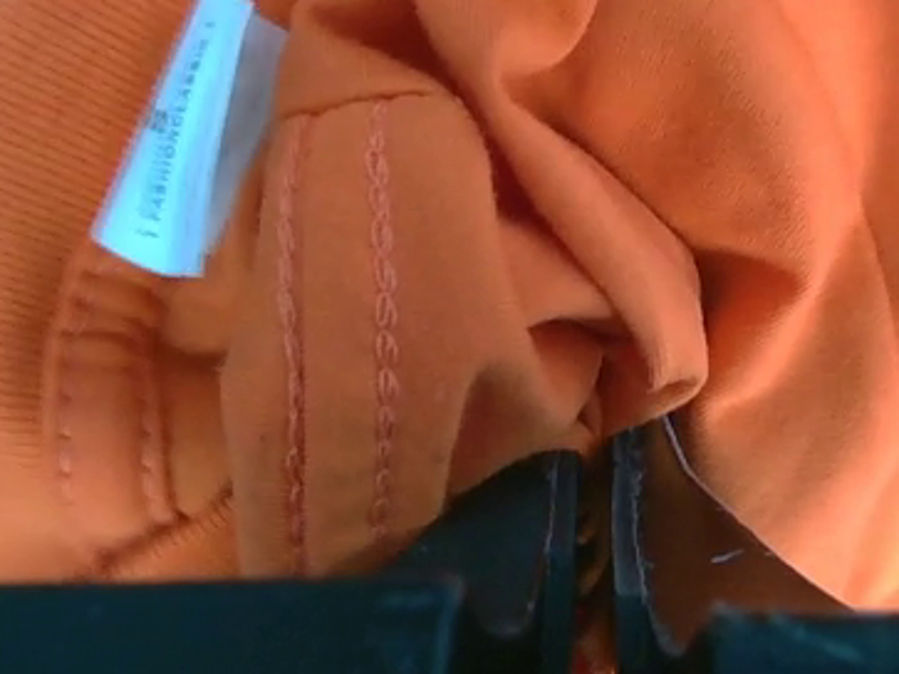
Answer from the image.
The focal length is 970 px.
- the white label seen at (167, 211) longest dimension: 0.030 m
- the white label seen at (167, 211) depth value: 0.104 m
